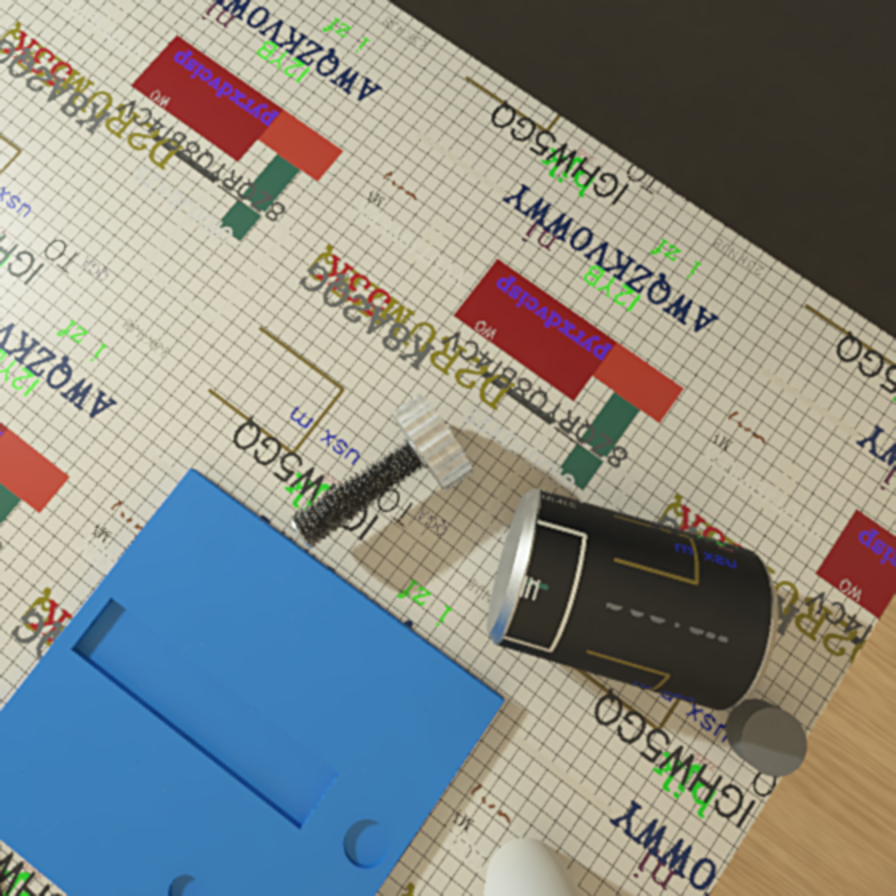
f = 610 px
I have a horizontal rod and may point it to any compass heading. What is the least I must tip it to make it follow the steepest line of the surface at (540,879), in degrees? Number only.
87

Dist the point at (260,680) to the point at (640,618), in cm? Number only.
18.7

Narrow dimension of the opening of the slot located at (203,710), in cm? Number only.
3.1

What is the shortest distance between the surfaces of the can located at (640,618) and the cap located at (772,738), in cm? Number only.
2.6

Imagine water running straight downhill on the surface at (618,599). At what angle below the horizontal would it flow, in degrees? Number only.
2

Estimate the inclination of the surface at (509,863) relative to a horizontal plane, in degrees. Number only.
83

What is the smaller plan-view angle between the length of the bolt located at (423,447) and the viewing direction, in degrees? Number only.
53

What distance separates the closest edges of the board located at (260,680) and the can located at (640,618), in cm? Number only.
2.8

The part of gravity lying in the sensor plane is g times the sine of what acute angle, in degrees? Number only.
8

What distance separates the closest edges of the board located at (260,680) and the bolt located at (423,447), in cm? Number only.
1.1

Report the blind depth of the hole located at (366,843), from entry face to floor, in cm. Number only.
0.4

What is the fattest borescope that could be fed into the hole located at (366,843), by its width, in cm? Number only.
2.2

